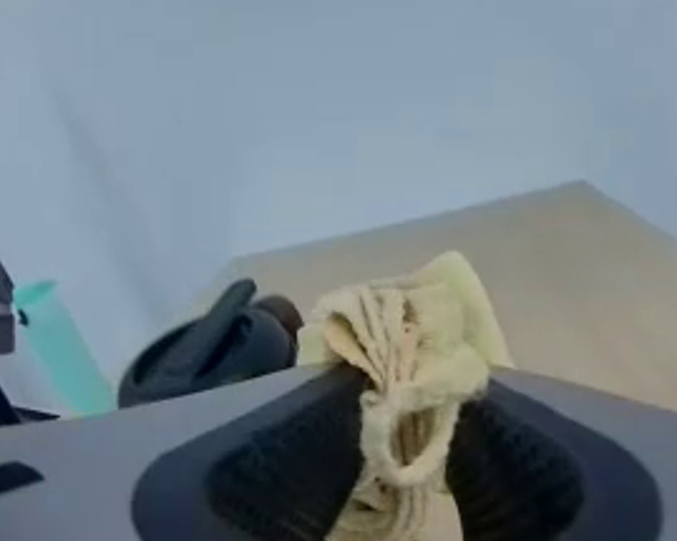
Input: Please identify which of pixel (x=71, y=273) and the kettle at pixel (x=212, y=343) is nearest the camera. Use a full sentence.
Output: Between pixel (x=71, y=273) and the kettle at pixel (x=212, y=343), the one that comes first in depth is the kettle at pixel (x=212, y=343).
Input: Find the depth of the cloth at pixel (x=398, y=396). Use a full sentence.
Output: The cloth at pixel (x=398, y=396) appears at a camera distance of 9.8 cm.
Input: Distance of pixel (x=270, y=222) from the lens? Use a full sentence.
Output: The camera depth at pixel (x=270, y=222) is 121.2 cm.
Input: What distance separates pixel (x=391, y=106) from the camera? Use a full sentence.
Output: In this image, the depth of pixel (x=391, y=106) is roughly 96.9 cm.
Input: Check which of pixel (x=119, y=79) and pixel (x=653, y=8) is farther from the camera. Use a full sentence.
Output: Of the pair pixel (x=119, y=79) and pixel (x=653, y=8), the one farther out is pixel (x=119, y=79).
